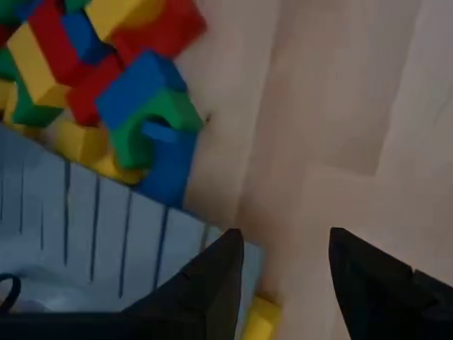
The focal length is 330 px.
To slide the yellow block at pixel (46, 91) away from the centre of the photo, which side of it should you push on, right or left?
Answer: right
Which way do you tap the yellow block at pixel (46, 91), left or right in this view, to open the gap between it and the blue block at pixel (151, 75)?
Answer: left
